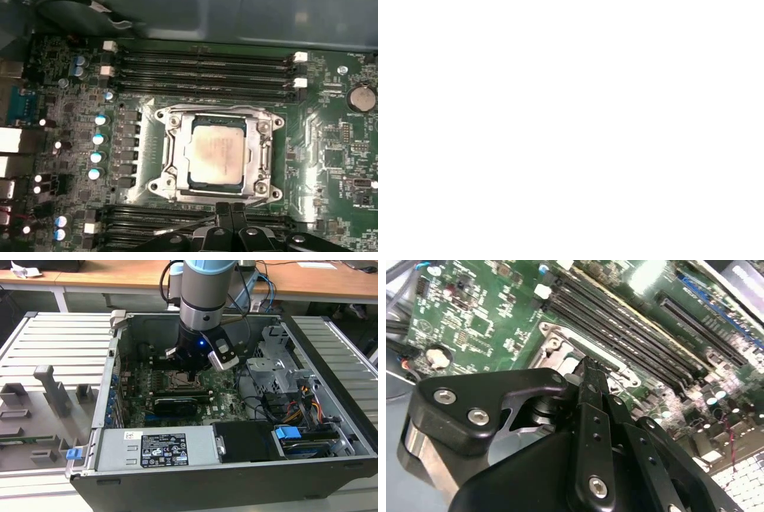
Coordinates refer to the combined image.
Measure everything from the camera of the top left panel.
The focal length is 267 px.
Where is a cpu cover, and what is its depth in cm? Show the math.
Position in the image: (265, 149)
Edge pixels: (212, 204), (216, 106)
Apparent size = sqrt((216 - 212)**2 + (204 - 106)**2) = 98 px
Actual size ~ 7.6 cm
Depth = focal length * actual size / apparent size = 267 * 7.6 / 98 = 20.7 cm
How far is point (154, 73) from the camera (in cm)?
21.5
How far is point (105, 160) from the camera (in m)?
0.207
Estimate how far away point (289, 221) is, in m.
0.199
